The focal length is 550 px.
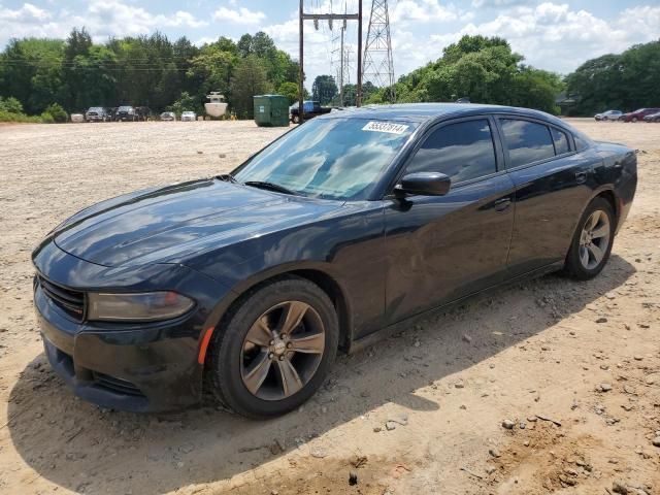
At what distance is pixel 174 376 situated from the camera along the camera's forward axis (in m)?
2.56

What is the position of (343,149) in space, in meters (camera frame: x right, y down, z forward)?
(0.09, -0.66, 3.67)

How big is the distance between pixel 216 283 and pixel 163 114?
74640mm

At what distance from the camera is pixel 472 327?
406 centimetres

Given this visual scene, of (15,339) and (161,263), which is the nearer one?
(161,263)

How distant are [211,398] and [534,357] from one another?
2142mm

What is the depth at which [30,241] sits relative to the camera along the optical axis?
6.06 m

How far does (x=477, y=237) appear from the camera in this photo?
371 centimetres

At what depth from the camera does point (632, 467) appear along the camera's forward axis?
258cm

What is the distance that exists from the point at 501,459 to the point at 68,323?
2.20 m

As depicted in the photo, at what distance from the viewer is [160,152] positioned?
53.0 feet

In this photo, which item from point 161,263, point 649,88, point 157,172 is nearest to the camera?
point 161,263

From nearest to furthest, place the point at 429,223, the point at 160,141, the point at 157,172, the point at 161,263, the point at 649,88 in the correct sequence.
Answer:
the point at 161,263, the point at 429,223, the point at 157,172, the point at 160,141, the point at 649,88

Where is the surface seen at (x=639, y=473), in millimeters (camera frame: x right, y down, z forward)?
(1439, 1051, 2535)

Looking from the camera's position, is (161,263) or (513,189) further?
(513,189)

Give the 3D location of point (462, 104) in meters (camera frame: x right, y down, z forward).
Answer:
(1.03, -1.11, 4.23)

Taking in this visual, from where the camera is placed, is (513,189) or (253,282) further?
(513,189)

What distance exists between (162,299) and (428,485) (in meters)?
1.48

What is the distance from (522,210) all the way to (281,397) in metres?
2.25

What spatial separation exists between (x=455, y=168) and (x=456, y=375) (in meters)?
1.36

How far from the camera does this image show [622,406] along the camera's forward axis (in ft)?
10.0

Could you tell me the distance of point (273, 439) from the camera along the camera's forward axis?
9.14 feet

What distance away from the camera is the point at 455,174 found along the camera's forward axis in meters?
3.67
